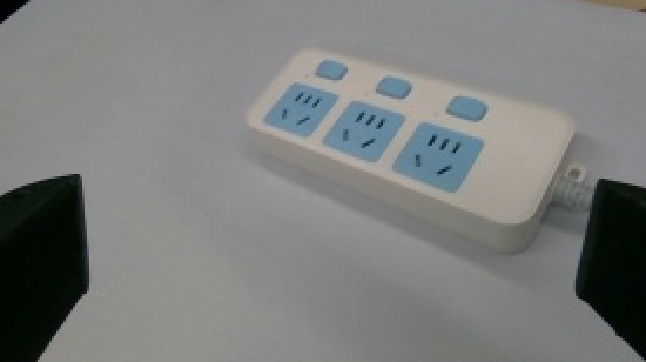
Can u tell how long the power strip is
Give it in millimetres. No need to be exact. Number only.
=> 164
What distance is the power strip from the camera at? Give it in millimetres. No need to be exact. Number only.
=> 248
